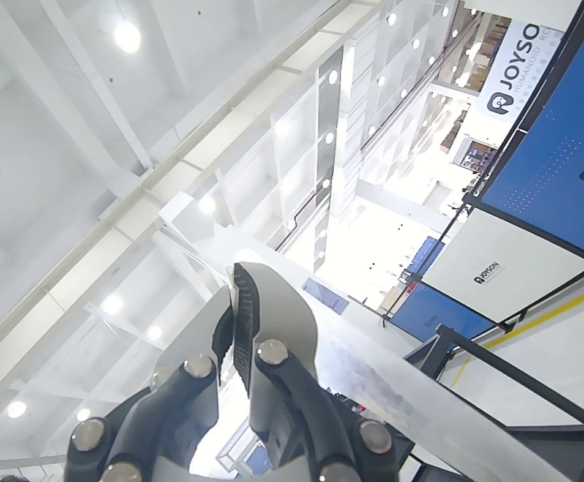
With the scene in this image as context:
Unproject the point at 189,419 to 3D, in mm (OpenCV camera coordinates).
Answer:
(-27, 47, 69)

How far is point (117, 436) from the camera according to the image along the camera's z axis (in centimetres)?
5.7

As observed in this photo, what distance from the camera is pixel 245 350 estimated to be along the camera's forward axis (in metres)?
0.101

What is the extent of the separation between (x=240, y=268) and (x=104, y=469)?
0.074m

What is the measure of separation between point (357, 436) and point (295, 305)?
0.139ft

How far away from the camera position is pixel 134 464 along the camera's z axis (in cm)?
5.1

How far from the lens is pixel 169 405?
6.5 cm

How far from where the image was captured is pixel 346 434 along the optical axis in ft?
0.212

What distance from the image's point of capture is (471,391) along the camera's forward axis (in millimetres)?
2884

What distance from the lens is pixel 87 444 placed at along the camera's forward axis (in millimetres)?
55

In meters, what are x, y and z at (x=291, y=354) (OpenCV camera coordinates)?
(-0.001, 0.033, 0.082)

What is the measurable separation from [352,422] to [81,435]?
6.4cm

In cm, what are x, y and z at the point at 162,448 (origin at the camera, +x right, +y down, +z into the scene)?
(-2.9, 4.8, 5.9)

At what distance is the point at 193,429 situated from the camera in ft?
0.236

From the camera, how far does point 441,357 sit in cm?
66.6

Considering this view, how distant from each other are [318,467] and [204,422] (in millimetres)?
36
